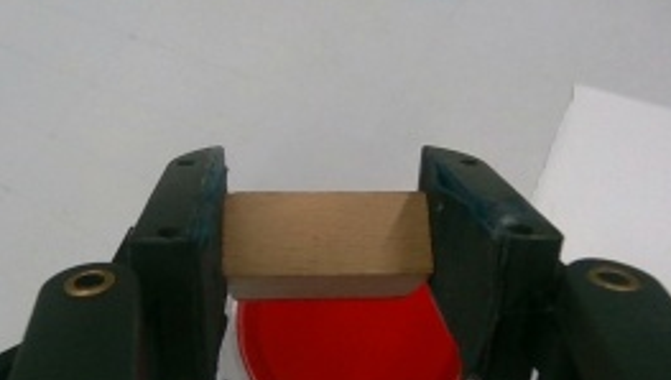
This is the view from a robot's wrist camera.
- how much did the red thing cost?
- i can't tell its price from the photo.
- Distance of the small wooden stamp block located at (325, 241) from the lens (centimeters)? A rough figure will do.
- That's 10 centimeters.
- From this vantage point, how far off is point (544, 31) (centimeters)? A rough figure will do.
- Close to 23 centimeters.
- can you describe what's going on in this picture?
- a dark gripper is holding a small wooden block between its two jaws. below the block there's a bright red round-looking thing with a pale rim, all over a light grey surface. a plain white sheet-like area shows on the right side.
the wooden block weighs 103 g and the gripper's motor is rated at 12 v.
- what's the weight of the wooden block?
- the wooden block weighs 103 g.
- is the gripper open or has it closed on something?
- it's closed on a wooden block, with the jaws pressed against its two ends.
- Depth order question: does point (399, 169) come after point (315, 371) going away from the camera?
- Yep.
